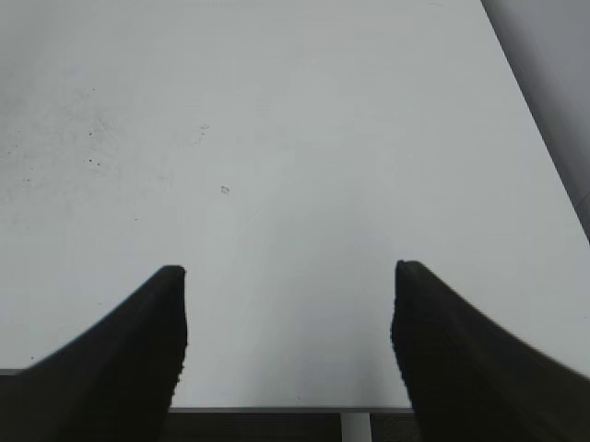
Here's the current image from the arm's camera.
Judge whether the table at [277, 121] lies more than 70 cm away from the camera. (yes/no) No.
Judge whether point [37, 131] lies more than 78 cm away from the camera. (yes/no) No.
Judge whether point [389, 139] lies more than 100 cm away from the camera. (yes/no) No.
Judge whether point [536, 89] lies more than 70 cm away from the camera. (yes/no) No.
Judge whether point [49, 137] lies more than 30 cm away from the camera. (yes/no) Yes.
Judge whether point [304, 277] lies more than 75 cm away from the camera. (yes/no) No.
